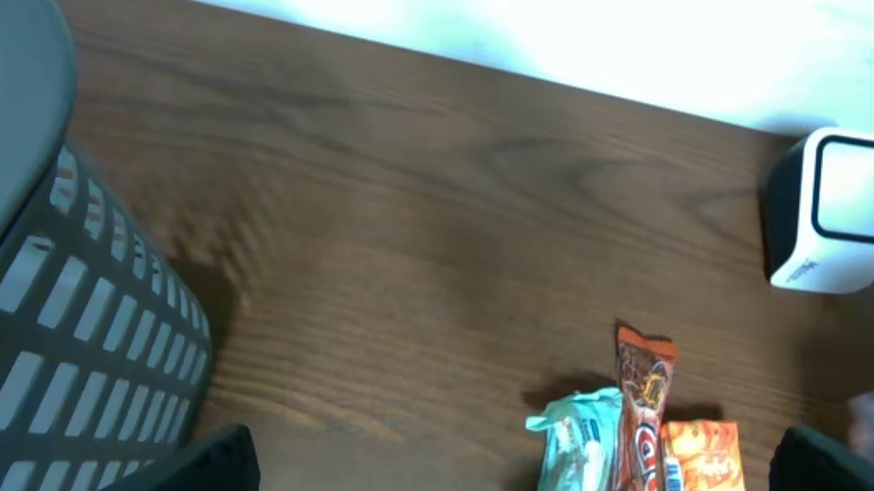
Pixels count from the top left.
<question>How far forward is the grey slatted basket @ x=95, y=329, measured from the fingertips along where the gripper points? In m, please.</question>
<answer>0.120 metres</answer>
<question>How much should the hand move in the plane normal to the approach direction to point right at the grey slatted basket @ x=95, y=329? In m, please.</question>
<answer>left: 0.177 metres and down: 0.052 metres</answer>
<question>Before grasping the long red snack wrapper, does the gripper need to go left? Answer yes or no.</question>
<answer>no</answer>
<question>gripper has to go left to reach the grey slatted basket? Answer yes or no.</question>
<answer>yes</answer>
